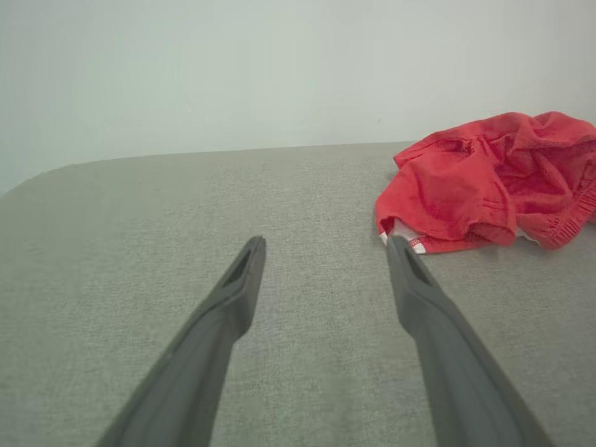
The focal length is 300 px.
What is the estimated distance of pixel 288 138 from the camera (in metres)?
0.66

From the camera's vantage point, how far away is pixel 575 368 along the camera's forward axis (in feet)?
0.55

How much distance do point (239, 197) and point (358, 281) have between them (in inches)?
6.55

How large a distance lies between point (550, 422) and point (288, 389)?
0.491ft

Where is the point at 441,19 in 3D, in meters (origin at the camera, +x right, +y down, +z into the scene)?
(0.275, -0.395, 0.563)

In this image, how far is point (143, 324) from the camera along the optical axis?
210 mm

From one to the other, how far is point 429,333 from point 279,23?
62.4 cm

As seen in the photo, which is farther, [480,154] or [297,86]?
[297,86]

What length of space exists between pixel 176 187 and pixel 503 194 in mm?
331

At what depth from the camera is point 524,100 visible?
0.65m

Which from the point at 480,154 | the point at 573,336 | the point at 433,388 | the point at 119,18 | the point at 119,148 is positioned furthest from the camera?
the point at 119,148

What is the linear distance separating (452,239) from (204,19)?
55.8 cm

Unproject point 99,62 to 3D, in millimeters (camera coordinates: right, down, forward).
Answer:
(-354, -288, 560)

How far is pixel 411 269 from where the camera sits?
8.9cm

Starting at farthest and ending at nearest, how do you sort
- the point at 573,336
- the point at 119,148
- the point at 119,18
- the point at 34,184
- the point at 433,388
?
the point at 119,148 → the point at 119,18 → the point at 34,184 → the point at 573,336 → the point at 433,388

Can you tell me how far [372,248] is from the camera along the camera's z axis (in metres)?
0.25

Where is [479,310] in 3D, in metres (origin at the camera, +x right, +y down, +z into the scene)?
(0.130, 0.063, 0.202)

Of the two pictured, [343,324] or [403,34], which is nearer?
[343,324]

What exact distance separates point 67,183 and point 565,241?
1.832 ft

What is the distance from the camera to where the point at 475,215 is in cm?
22.2

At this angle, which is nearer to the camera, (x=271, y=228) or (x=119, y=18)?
(x=271, y=228)

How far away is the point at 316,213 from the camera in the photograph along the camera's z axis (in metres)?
0.30

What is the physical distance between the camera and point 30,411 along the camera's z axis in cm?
17.1
